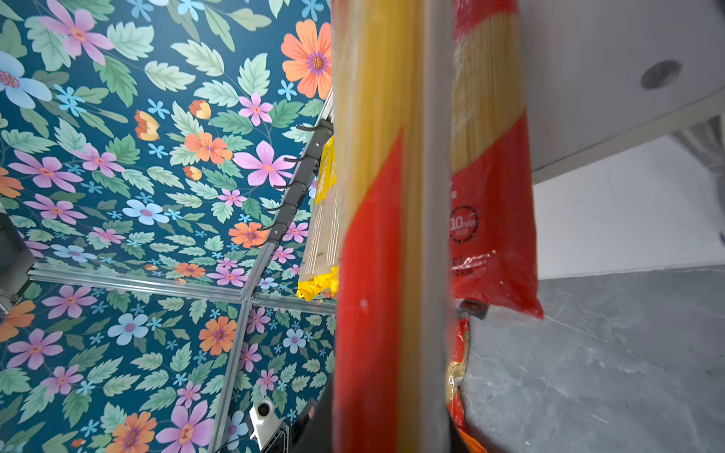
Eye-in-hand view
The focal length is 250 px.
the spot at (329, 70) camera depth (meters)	0.451
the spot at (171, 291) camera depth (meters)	0.853
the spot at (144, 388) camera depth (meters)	0.712
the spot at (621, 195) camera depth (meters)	0.337
